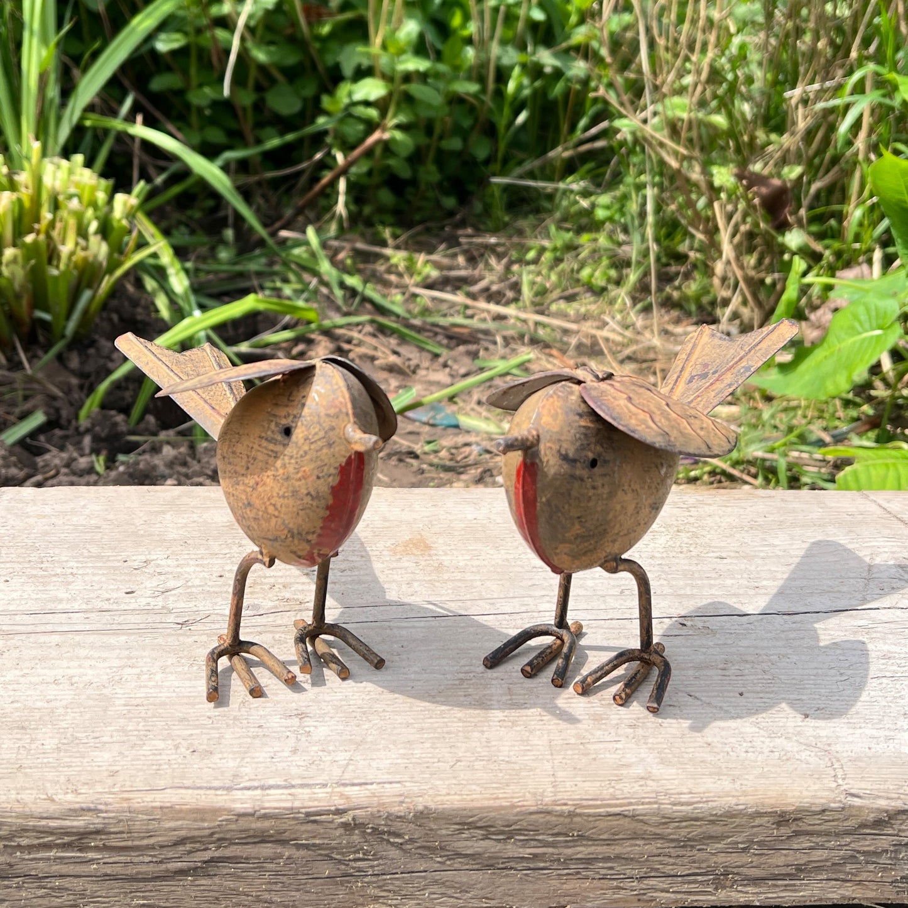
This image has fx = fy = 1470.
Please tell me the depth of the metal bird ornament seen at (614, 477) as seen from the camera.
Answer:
The camera is 42 cm from the metal bird ornament seen at (614, 477).
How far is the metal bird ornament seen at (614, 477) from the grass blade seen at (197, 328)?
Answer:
It comes to 28 cm.
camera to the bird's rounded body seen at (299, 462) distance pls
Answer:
Roughly 41 cm from the viewpoint.
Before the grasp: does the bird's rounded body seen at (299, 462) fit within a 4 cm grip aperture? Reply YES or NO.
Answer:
NO
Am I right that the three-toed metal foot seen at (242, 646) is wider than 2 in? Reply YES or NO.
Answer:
NO
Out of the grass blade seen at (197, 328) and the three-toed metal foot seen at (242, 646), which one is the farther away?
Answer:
The more distant is the grass blade.
